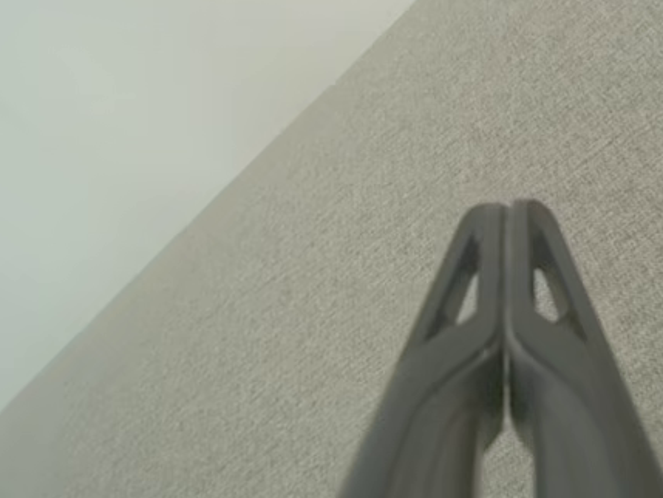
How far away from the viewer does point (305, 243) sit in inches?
13.18

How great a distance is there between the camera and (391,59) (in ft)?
1.295

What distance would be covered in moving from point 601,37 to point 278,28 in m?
0.433

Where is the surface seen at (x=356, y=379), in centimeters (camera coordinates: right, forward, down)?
(0.9, 25.1, 4.1)

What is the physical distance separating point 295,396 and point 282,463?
0.075 feet

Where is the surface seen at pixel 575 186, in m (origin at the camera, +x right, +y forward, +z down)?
(0.070, 0.210, -0.018)

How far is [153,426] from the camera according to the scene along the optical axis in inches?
14.05

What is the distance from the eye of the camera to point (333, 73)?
0.656 meters

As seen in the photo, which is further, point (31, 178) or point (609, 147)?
point (31, 178)

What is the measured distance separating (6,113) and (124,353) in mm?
340

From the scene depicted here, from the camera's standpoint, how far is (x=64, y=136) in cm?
71.5

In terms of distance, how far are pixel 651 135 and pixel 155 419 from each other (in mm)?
252

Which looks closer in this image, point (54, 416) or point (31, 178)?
point (54, 416)

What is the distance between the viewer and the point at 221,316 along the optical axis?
366mm

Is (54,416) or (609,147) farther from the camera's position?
(54,416)

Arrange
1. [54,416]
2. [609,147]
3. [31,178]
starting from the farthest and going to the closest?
[31,178], [54,416], [609,147]

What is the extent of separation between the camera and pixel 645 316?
171 millimetres

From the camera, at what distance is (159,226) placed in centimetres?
77.0

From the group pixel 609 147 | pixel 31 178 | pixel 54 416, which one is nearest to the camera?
pixel 609 147

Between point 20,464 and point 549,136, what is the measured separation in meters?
0.384

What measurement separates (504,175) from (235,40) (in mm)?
452

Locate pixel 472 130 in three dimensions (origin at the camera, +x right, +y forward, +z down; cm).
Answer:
(5.1, 27.2, -4.3)

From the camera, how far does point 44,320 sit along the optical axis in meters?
0.848
